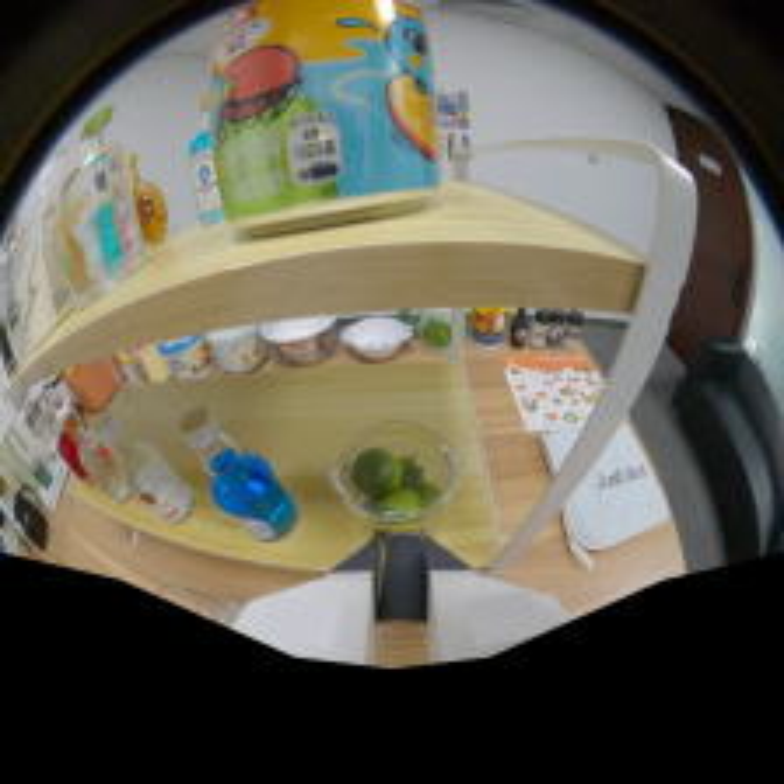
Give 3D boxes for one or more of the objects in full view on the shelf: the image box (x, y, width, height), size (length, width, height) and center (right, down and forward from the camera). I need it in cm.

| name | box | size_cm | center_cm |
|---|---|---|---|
| blue liquid bottle | [178, 406, 120, 136] | [3.5, 2.8, 9.9] | [-7.8, 5.3, 14.7] |

